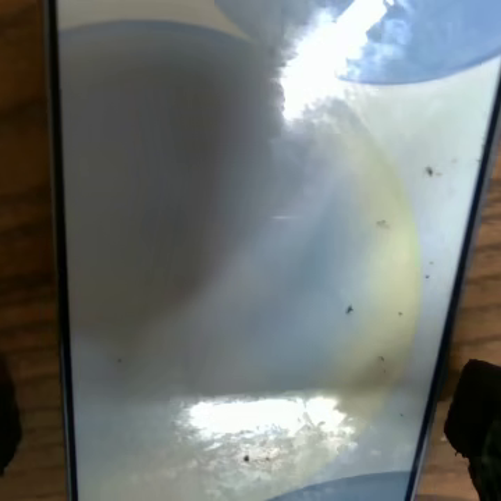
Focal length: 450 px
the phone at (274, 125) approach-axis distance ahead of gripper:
0.7 in
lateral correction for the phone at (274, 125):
right
